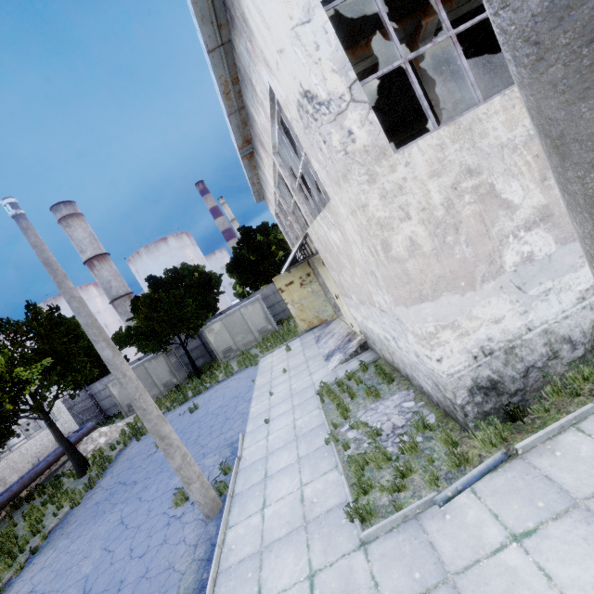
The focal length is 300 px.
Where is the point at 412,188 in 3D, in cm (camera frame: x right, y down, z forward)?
(199, -186, 511)

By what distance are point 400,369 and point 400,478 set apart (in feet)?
11.7

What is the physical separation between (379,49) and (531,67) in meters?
8.98

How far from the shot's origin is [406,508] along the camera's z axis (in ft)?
16.3

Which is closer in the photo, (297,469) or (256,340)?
(297,469)

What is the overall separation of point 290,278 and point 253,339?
8.66m

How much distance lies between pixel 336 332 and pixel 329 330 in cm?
124

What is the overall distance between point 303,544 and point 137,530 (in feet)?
20.4

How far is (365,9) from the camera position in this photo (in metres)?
8.73

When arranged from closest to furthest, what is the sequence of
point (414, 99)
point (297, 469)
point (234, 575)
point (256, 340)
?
point (234, 575) → point (297, 469) → point (414, 99) → point (256, 340)

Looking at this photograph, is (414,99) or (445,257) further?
(414,99)

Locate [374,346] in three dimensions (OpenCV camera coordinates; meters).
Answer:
(2.85, 1.83, 10.93)

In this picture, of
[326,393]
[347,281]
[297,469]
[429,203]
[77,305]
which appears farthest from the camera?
[326,393]

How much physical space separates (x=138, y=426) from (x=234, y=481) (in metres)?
13.4

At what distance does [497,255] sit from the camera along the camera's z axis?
5.32m

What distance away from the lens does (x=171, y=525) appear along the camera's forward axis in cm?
811

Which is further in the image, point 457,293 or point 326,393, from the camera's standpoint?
point 326,393

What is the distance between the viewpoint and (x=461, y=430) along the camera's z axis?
6.04 meters

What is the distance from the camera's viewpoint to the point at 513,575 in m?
3.64

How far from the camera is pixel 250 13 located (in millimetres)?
4965

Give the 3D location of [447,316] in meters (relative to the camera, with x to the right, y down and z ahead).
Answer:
(2.73, 0.34, 5.37)

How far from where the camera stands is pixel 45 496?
53.9 ft

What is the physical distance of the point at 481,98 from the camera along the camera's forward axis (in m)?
5.20
